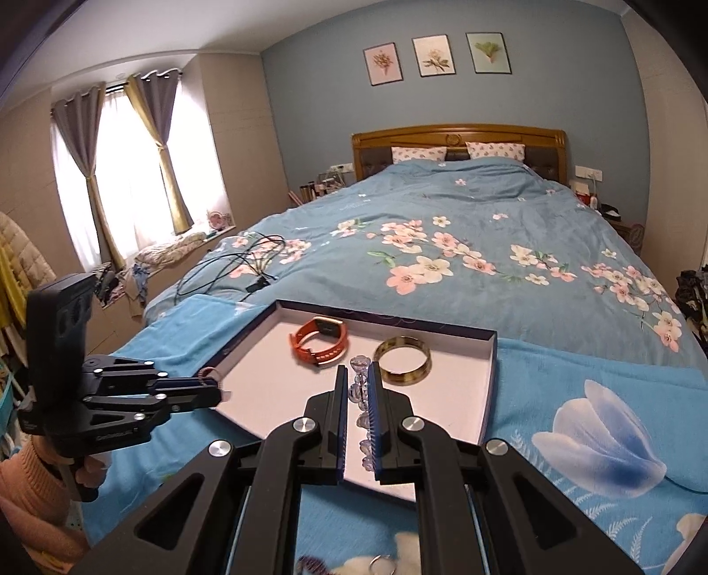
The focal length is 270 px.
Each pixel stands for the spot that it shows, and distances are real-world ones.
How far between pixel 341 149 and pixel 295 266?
2.08 meters

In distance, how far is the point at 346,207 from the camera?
1146mm

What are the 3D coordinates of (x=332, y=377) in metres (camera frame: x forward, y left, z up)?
(0.282, 0.025, -0.075)

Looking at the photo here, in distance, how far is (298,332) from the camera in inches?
13.07

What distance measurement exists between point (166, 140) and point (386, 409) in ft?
9.27

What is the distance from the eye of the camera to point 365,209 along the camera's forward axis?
3.280ft

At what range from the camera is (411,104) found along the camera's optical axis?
173.5 cm

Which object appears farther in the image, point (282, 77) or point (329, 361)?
point (282, 77)

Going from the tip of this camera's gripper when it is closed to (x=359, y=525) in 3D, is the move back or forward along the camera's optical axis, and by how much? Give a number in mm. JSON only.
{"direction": "forward", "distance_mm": 20}

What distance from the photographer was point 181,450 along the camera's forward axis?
0.703 feet

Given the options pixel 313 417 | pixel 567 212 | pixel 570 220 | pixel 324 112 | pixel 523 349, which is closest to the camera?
pixel 313 417

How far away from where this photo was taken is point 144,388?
6.56 inches

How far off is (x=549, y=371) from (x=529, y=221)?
85.9 centimetres

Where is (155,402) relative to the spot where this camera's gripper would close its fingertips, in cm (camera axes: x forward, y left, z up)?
(0.9, 13.6, -2.8)

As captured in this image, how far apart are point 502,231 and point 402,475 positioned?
3.019 ft

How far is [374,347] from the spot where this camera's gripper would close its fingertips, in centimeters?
18.2

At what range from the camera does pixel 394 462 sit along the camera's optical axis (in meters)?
0.06

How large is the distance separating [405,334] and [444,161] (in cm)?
189.0

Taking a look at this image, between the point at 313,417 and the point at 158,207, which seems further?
the point at 158,207

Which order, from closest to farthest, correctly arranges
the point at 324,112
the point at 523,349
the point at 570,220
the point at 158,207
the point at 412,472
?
1. the point at 412,472
2. the point at 523,349
3. the point at 570,220
4. the point at 158,207
5. the point at 324,112

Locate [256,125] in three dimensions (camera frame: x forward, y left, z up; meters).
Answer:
(2.213, 1.015, 1.865)

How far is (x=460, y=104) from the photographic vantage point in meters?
1.55

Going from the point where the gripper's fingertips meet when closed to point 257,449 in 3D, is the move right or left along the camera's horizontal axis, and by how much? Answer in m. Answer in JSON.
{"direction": "left", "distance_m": 0.029}

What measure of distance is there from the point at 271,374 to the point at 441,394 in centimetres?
18.8

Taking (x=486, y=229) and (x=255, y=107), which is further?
(x=255, y=107)

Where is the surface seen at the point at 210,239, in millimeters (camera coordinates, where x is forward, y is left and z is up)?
(2142, 1295, 604)

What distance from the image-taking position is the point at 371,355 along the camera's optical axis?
0.30m
